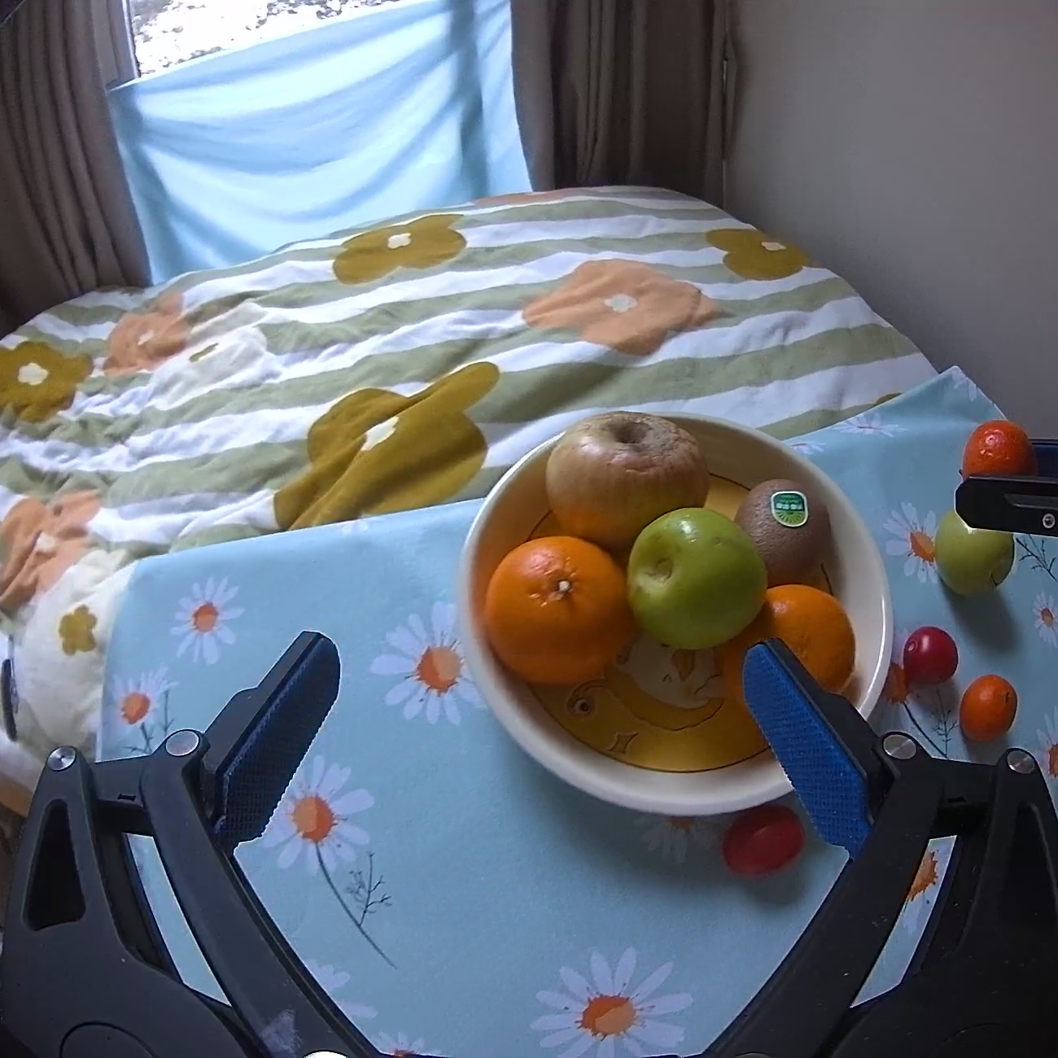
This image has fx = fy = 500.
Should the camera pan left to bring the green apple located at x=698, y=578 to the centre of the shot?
no
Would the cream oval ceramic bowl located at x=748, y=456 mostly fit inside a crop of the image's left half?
no
